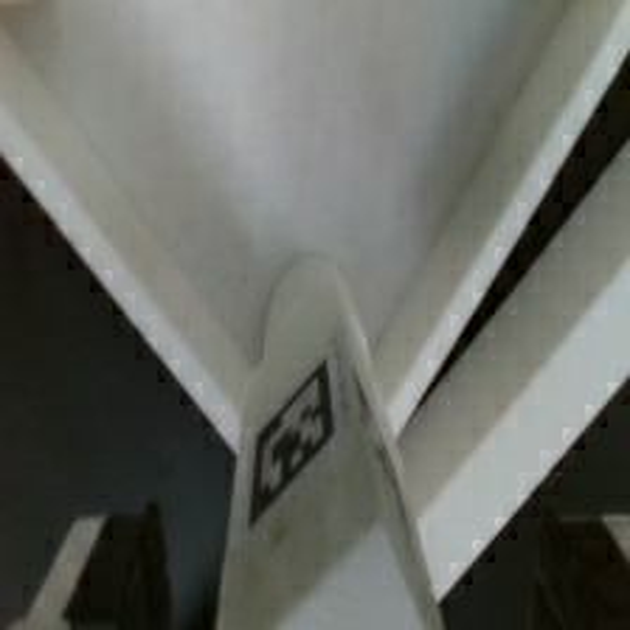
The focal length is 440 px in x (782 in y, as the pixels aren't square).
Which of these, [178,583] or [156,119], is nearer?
[156,119]

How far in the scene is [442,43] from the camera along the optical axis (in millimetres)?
140

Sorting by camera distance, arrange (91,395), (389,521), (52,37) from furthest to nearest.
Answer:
(91,395) → (52,37) → (389,521)

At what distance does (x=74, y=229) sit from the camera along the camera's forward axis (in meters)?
0.12

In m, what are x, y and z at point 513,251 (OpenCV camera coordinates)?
(0.068, -0.012, 0.157)

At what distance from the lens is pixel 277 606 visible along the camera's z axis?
0.07 metres

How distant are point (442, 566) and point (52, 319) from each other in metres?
0.14

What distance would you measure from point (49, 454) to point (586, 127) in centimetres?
19.7

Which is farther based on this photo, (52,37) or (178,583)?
(178,583)

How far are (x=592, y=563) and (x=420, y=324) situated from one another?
7.3 cm

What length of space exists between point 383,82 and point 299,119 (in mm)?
27

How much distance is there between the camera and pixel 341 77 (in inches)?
5.49

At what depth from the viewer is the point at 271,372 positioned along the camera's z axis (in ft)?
0.39

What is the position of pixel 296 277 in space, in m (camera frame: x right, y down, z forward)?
(-0.008, -0.006, 0.146)

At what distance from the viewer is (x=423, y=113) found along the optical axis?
0.14 metres

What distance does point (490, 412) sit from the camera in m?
0.14

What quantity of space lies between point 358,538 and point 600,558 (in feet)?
0.14

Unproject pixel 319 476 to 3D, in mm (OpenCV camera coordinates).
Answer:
(0, 16, 77)

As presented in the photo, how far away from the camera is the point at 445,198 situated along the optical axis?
149mm

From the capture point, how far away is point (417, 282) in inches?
6.06

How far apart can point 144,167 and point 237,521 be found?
0.268 feet

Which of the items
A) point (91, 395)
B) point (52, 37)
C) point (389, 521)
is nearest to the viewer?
point (389, 521)
